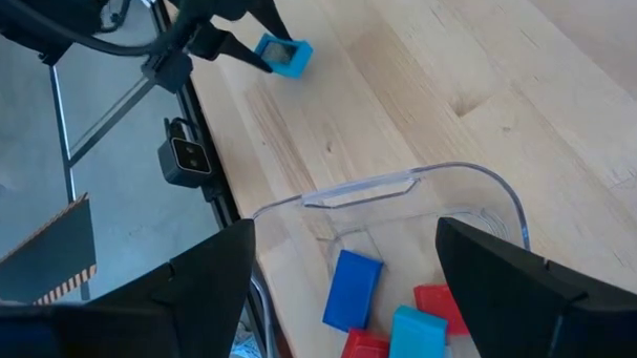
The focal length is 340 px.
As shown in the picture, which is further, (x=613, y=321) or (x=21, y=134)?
(x=21, y=134)

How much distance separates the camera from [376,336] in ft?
0.862

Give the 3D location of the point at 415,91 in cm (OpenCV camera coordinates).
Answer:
(8.6, -7.7, 30.2)

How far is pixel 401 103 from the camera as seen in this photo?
0.307 metres

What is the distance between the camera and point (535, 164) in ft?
0.816

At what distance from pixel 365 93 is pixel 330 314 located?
0.659ft

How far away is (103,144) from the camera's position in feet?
6.520

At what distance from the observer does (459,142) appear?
0.277 m

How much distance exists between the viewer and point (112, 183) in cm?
187.2

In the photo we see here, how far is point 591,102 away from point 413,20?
16.0 cm

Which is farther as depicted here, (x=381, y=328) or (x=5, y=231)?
(x=5, y=231)

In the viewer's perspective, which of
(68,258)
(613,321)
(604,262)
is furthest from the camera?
(68,258)

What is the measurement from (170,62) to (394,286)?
0.256 m

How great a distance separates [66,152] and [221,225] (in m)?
2.401

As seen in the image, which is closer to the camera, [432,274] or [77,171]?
[432,274]

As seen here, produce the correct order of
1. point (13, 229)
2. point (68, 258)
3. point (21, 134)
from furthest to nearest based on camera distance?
point (21, 134) → point (13, 229) → point (68, 258)

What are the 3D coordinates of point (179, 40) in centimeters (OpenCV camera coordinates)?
(-11.3, -11.3, 27.5)

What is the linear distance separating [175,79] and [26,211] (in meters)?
2.802

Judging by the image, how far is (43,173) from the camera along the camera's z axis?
2308 millimetres

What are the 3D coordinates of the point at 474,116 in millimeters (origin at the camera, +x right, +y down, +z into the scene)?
(127, -51, 275)

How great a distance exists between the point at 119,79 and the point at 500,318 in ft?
8.009

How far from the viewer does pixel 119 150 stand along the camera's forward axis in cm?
189.6

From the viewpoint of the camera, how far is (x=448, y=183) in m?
0.275
